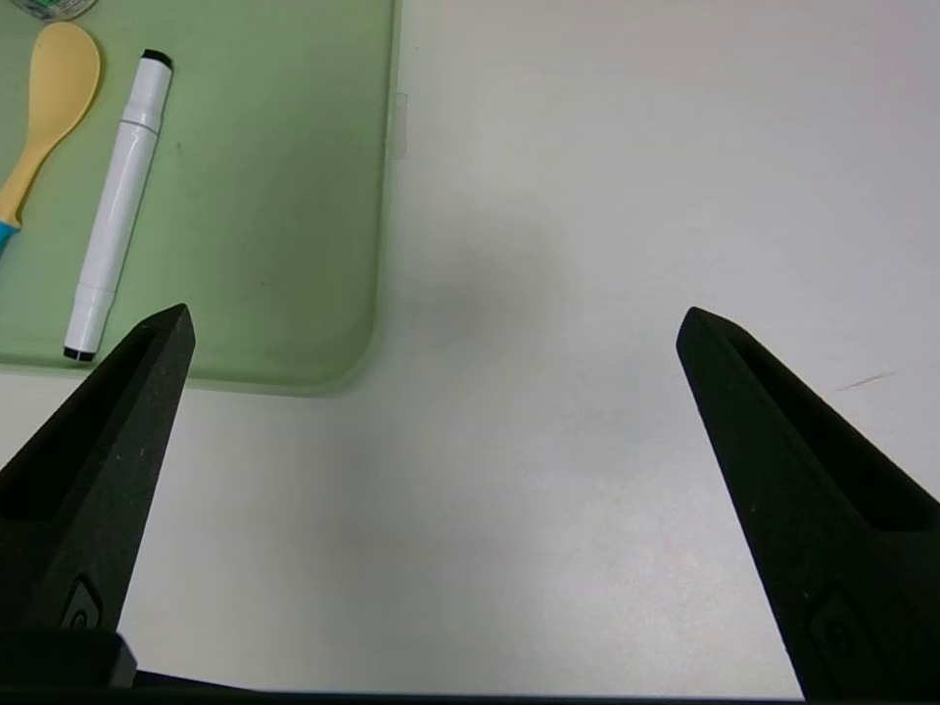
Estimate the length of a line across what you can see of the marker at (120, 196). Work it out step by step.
Physical size ≈ 15.4 cm
Edges: (78, 359), (159, 52)
Apparent size = √((159 - 78)² + (359 - 52)²) = 318 px
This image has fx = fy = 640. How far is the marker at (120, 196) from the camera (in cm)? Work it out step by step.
Depth = focal length × physical size / apparent size = 640 × 15.4 / 318 = 31.0 cm
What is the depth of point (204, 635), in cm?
30.2
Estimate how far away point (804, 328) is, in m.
0.27
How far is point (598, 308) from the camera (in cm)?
27.9
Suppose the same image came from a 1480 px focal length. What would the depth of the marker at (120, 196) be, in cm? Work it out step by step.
Depth = focal length × physical size / apparent size = 1480 × 15.4 / 318 = 71.7 cm
